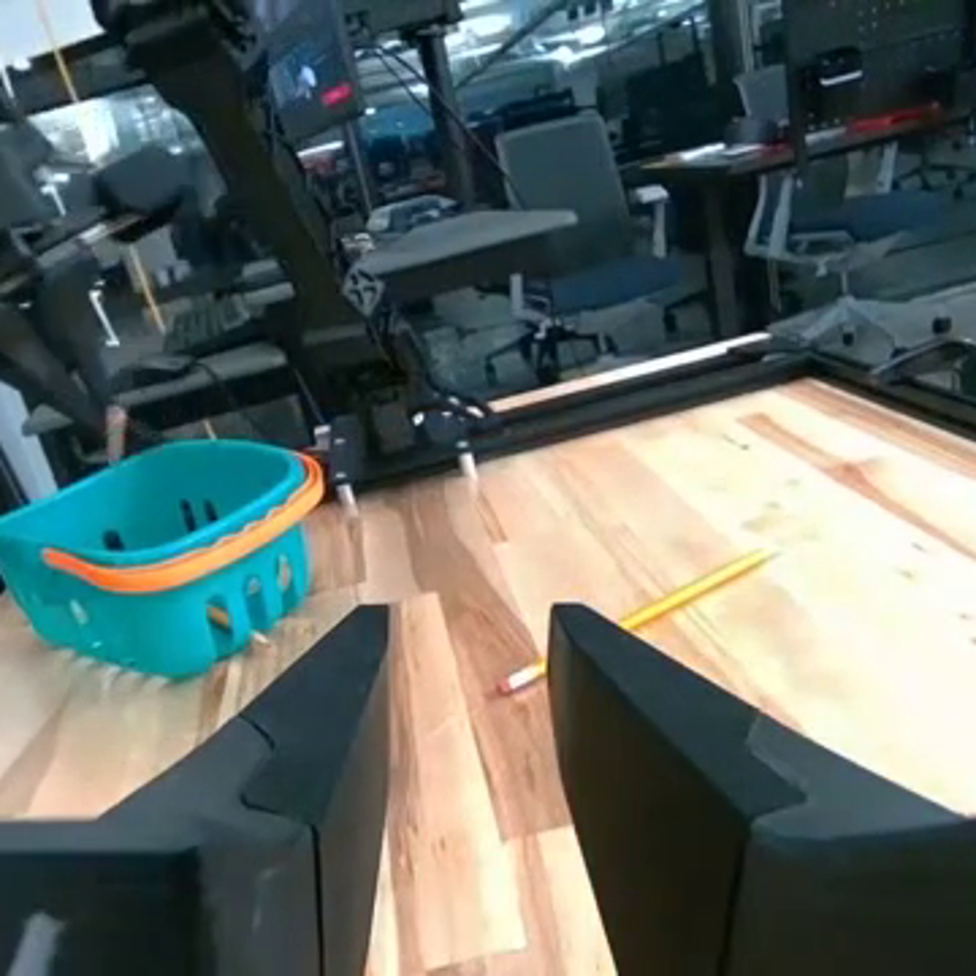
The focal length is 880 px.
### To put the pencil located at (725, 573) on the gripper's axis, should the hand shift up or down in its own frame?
For pointing at the pencil located at (725, 573), the required vertical shift in the tool frame is down.

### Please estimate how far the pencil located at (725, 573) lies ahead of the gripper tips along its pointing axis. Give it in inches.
13.5 inches forward.

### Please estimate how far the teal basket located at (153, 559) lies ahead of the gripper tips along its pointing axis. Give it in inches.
12.9 inches forward.

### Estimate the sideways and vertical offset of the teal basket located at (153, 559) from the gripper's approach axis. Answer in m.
The gripper should go 0.139 meters left and 0.143 meters down.

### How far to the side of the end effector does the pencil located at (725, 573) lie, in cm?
From here, 17.2 centimeters right.

